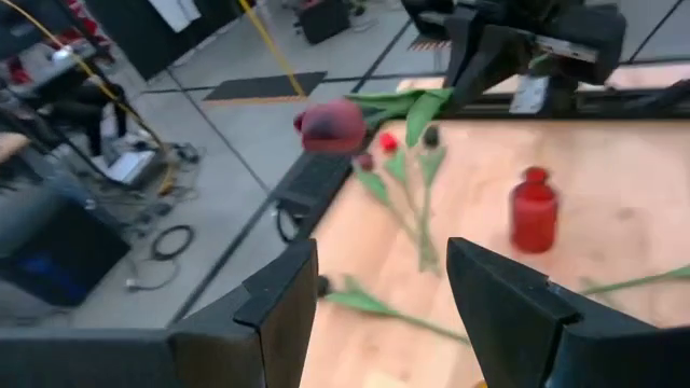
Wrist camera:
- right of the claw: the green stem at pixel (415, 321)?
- Yes.
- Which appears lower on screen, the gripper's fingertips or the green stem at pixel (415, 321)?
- The green stem at pixel (415, 321).
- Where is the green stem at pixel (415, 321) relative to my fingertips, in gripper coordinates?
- Right: 3.2 inches; down: 10.3 inches; forward: 11.3 inches.
